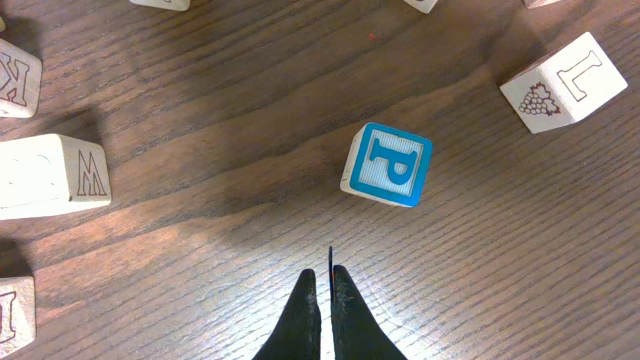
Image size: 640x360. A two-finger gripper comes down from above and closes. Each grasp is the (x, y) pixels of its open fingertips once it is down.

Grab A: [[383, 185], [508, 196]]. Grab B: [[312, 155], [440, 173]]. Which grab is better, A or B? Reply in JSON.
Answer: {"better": "B", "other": "finger_hits_object"}

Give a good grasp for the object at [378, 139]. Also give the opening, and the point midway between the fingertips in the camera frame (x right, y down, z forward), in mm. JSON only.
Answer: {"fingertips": [[325, 154], [429, 184]], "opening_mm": 53, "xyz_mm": [29, -4, 157]}

